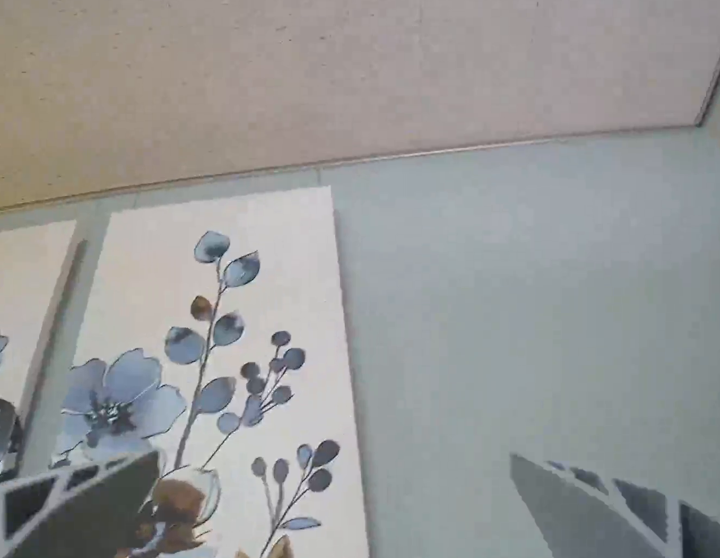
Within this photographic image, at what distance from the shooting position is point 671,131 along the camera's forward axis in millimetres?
1594

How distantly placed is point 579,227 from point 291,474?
92.3 cm

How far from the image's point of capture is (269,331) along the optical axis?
113.6 centimetres

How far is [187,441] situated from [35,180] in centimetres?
104.3

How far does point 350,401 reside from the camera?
1020mm

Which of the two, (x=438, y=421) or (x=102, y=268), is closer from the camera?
(x=438, y=421)

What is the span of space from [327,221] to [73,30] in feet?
2.569

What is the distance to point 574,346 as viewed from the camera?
110.1 centimetres

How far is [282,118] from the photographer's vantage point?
146.6 centimetres

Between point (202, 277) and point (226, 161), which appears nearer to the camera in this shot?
point (202, 277)

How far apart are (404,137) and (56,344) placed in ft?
3.565

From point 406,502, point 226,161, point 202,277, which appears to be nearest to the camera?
point 406,502

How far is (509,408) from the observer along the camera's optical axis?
1.016 meters

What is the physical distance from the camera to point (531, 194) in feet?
4.657

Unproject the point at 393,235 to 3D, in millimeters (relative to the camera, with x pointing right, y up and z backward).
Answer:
(85, 113, -1344)

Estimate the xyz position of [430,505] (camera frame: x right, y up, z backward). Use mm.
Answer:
(126, -396, -900)

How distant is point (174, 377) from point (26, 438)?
1.131 ft

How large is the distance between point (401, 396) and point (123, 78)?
1.066 metres

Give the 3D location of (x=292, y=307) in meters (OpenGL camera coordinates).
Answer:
(-0.151, -0.061, -1.178)

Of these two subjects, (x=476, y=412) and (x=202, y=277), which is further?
(x=202, y=277)

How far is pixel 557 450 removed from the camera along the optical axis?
0.957 metres

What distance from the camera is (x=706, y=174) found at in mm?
1447

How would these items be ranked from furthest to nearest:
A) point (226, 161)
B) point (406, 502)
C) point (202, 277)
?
point (226, 161) > point (202, 277) > point (406, 502)
